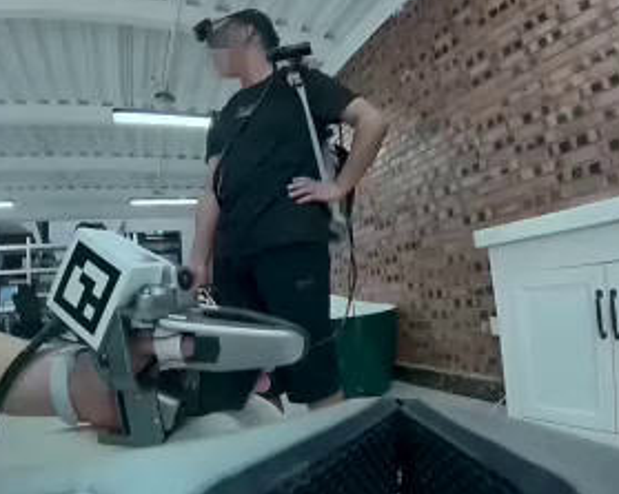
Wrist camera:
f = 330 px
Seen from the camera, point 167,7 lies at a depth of 221.9 centimetres.
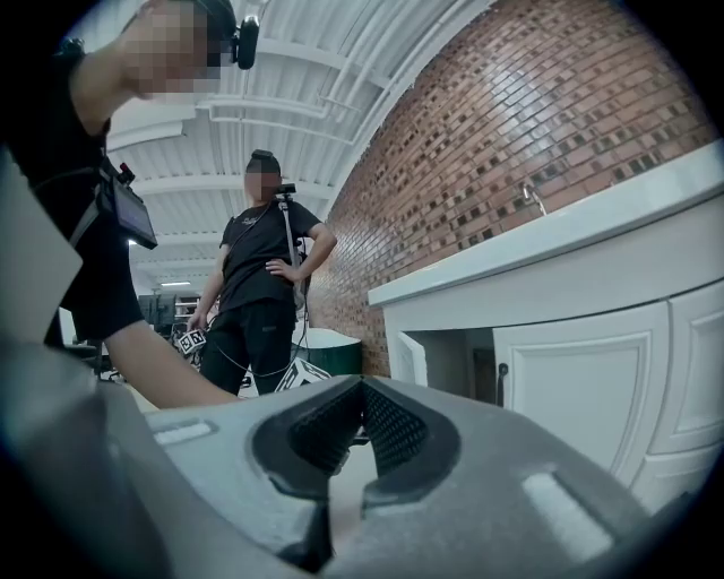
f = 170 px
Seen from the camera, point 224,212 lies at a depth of 251.0 centimetres.
